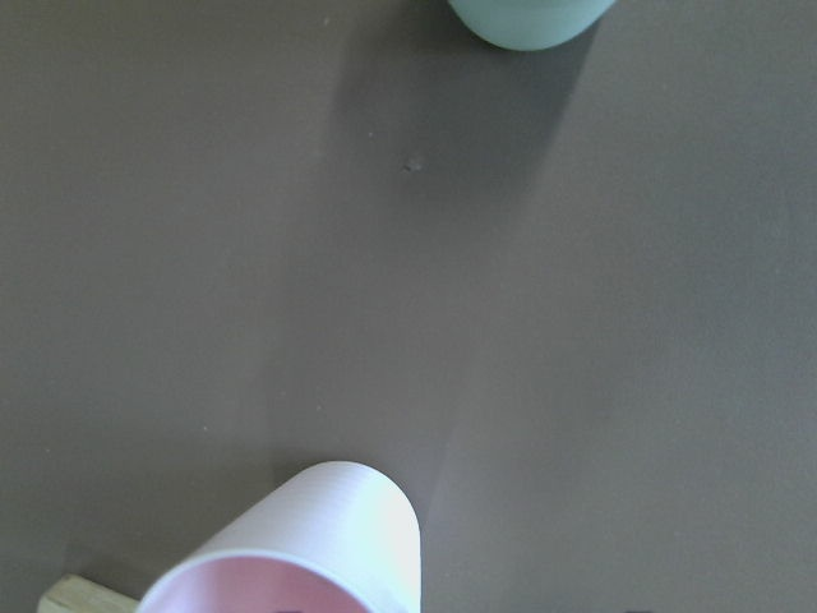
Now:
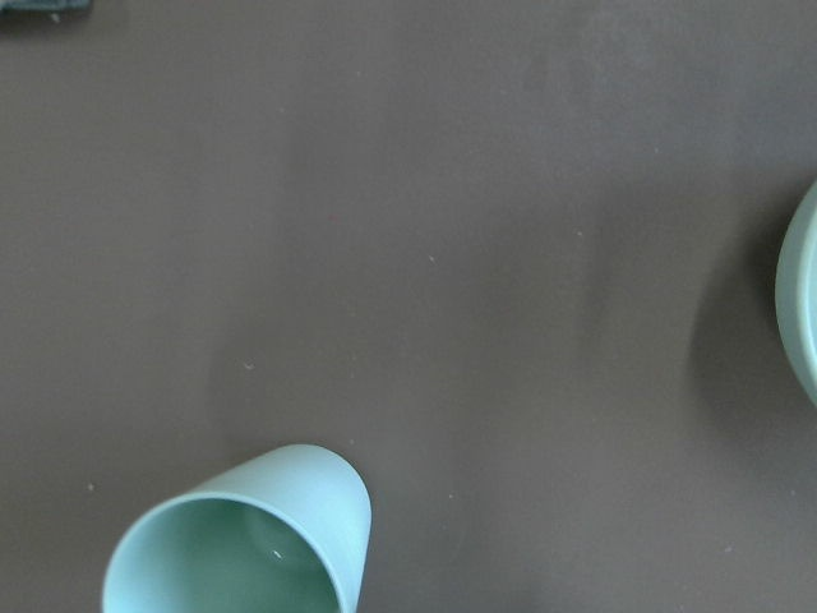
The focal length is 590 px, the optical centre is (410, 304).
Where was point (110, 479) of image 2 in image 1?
out of view
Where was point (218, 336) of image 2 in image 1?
out of view
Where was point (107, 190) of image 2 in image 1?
out of view
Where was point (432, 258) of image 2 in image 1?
out of view
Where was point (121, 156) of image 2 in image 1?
out of view
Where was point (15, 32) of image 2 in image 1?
out of view
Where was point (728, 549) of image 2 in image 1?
out of view
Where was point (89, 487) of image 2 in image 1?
out of view
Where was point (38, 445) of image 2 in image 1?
out of view
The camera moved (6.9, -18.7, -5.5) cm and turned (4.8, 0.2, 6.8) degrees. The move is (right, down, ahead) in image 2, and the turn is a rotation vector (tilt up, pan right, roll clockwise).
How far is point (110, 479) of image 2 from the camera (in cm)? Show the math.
Same point in image 1: out of view, so can't triangulate
Depth ≈ 26.6 cm
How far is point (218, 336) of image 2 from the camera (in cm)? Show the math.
Same point in image 1: out of view, so can't triangulate
Depth ≈ 25.5 cm
